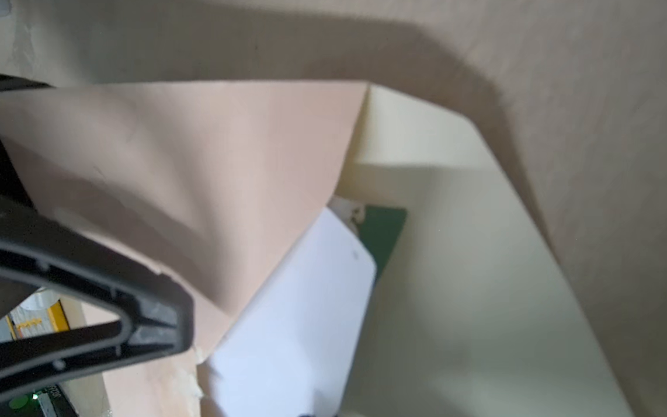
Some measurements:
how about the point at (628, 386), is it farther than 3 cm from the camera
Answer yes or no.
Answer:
Yes.
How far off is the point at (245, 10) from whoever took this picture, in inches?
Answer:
The point at (245, 10) has a depth from the camera of 3.8 in.
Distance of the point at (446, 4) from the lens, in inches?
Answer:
The depth of the point at (446, 4) is 2.7 in.
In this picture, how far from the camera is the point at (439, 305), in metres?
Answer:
Along the camera's viewing axis, the point at (439, 305) is 0.085 m out.
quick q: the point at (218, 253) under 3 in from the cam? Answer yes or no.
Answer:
No.
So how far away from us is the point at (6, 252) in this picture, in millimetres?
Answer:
The point at (6, 252) appears at a camera distance of 80 mm.
